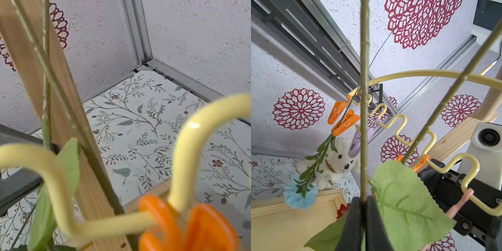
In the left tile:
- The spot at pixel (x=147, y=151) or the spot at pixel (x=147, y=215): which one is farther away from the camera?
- The spot at pixel (x=147, y=151)
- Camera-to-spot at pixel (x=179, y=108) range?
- Around 714 millimeters
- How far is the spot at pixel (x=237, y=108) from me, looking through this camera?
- Around 99 millimeters
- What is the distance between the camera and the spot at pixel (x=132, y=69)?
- Around 912 millimeters
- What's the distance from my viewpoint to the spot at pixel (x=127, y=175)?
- Around 615 millimeters
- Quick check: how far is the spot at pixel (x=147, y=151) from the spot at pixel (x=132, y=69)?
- Around 321 millimeters
